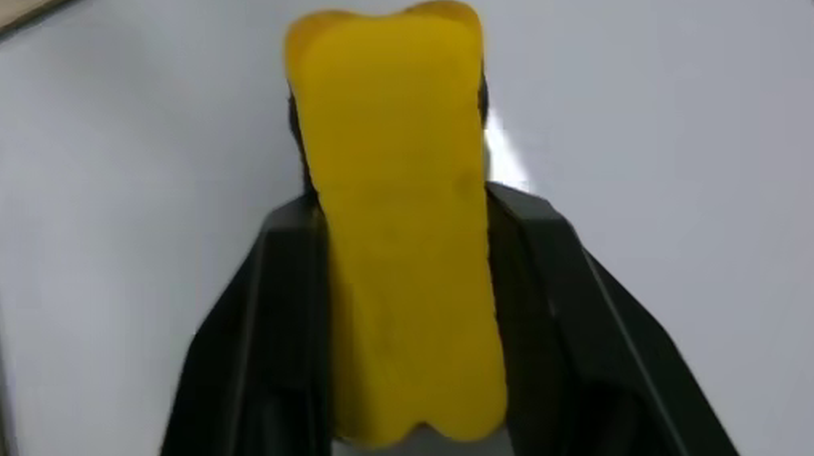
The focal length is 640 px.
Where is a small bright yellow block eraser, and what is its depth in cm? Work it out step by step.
Location: (386, 87)
Edge pixels: (381, 17), (411, 428)
Span in the image = √((411 − 381)² + (428 − 17)²) = 412 px
Physical span ≈ 5.8 cm
Depth = focal length × physical span ÷ span in the image = 640 × 5.8 ÷ 412 = 9.0 cm
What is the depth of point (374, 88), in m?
0.093
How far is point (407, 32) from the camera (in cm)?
9.5
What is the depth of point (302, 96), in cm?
9.4
